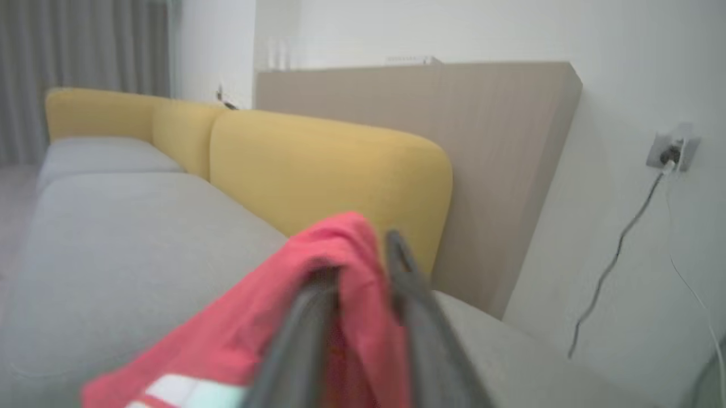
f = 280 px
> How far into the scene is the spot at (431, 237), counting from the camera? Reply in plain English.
Maybe 76.9 cm.
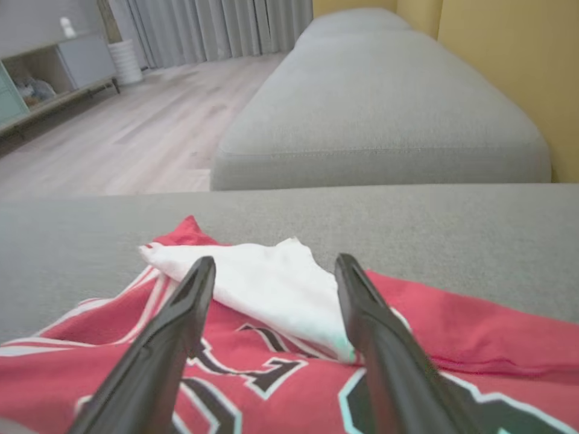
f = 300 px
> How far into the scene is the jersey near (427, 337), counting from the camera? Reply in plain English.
Maybe 14.5 cm.
